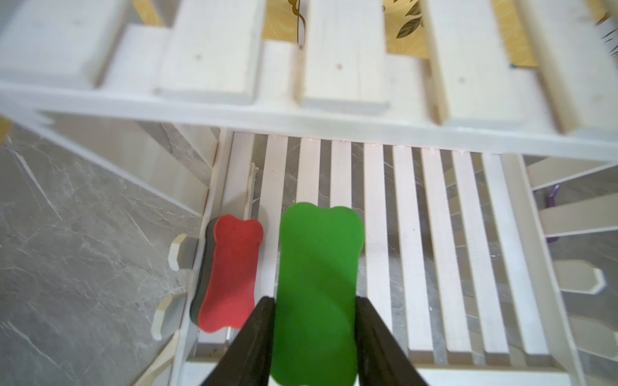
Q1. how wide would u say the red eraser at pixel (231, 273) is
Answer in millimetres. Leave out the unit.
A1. 30

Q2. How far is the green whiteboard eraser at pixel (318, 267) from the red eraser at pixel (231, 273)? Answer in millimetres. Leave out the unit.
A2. 85

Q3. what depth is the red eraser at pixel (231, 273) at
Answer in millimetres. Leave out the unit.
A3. 149

